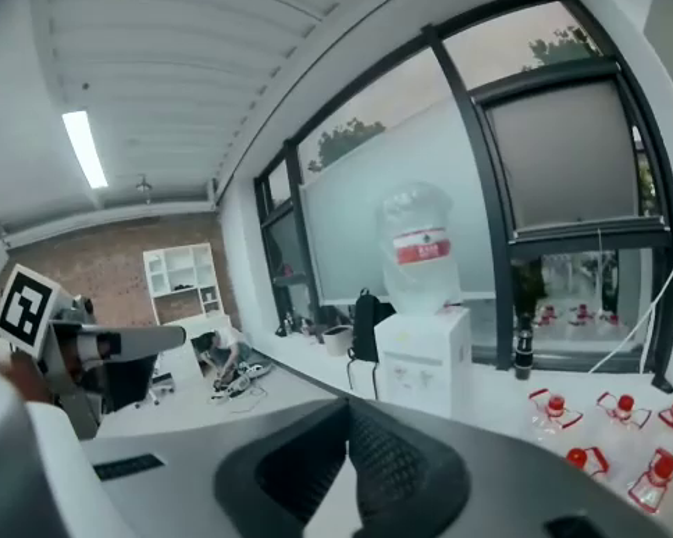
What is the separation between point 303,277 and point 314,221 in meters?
0.610

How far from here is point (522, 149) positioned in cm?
78.9

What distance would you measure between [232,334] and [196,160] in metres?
2.324

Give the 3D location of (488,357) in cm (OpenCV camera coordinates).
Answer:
(89.4, 50.7, 97.5)

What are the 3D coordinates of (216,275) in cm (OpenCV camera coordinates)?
(-197.1, 8.0, 320.6)

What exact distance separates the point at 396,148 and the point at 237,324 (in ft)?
11.189

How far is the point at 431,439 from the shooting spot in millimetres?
54

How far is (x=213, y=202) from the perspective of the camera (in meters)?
3.111

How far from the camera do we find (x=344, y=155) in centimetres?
169.9

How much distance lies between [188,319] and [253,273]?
133.2cm

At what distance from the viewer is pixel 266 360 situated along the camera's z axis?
2615 mm

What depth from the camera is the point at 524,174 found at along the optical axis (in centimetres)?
81.0

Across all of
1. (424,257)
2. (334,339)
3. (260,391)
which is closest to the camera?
(424,257)

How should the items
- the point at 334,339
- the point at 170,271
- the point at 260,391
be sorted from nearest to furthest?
the point at 334,339 → the point at 260,391 → the point at 170,271

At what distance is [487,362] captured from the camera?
977 millimetres

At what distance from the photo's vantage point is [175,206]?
9.048 feet

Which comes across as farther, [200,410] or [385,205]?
[200,410]

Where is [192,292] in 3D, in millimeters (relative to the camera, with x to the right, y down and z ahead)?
(-2266, 322, 2950)

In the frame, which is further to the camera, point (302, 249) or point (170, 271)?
point (170, 271)

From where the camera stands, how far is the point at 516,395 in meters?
0.670

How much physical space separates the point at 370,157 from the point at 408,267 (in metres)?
1.165

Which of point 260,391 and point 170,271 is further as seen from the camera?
point 170,271

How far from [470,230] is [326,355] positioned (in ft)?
4.850
